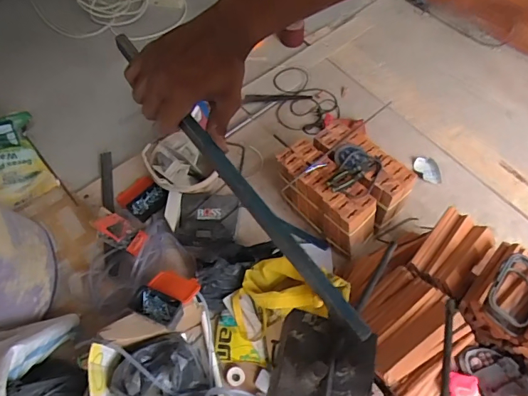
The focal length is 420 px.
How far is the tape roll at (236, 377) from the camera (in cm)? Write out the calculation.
Edges: (235, 366), (235, 387)
Physical size ≈ 6.1 cm
Apparent size = 387 - 366 = 21 px
Distance from the camera = focal length × physical size / apparent size = 420 × 6.1 / 21 = 122.0 cm
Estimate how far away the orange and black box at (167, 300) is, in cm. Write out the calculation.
Edges: (181, 275), (151, 319)
Physical size ≈ 15.0 cm
Apparent size = √((181 - 151)² + (319 - 275)²) = 53 px
Distance from the camera = focal length × physical size / apparent size = 420 × 15.0 / 53 = 118.9 cm
